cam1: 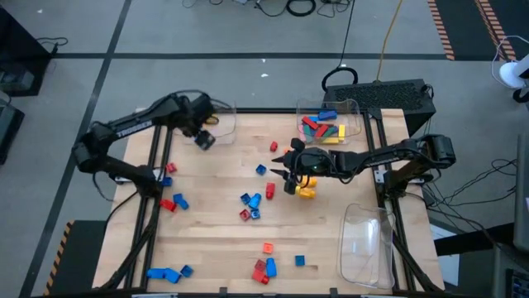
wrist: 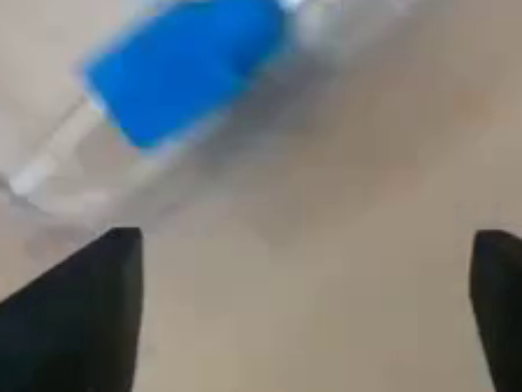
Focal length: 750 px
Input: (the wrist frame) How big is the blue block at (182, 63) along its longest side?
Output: 0.062 m
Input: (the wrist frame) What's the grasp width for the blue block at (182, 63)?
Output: 0.034 m
